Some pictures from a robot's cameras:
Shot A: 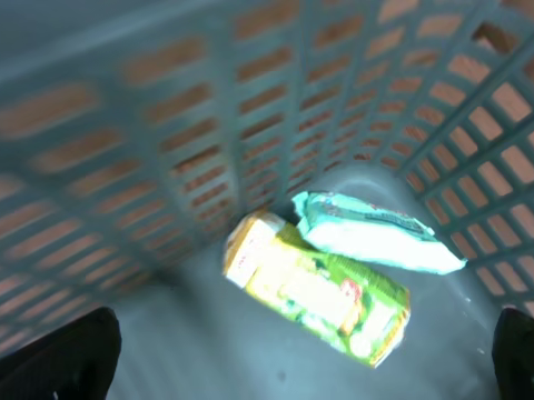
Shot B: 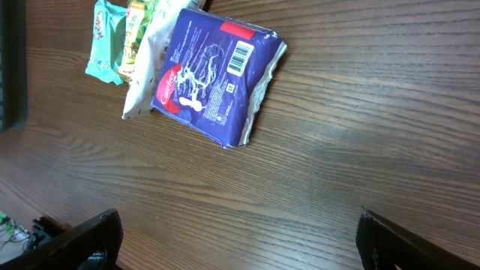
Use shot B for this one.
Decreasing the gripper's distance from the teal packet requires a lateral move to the left.
